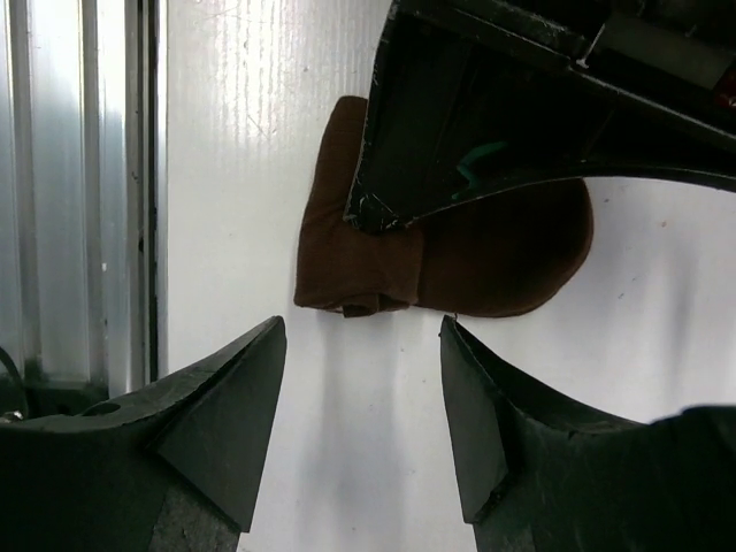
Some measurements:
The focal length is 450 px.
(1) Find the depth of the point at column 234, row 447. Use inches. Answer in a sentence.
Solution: The depth of the point at column 234, row 447 is 3.9 inches.
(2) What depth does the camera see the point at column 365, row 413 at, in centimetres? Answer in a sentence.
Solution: From the viewpoint of this photo, the point at column 365, row 413 is 21.9 centimetres away.
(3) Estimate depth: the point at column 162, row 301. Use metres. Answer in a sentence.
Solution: The point at column 162, row 301 lies at roughly 0.209 metres from the camera.
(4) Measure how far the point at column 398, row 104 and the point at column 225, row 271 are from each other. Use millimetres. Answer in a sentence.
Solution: distance from the point at column 398, row 104 to the point at column 225, row 271 is roughly 116 millimetres
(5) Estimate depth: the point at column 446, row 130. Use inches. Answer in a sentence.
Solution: The point at column 446, row 130 sits 5.3 inches from the camera.
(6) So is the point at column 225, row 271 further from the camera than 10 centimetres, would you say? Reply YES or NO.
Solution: YES.
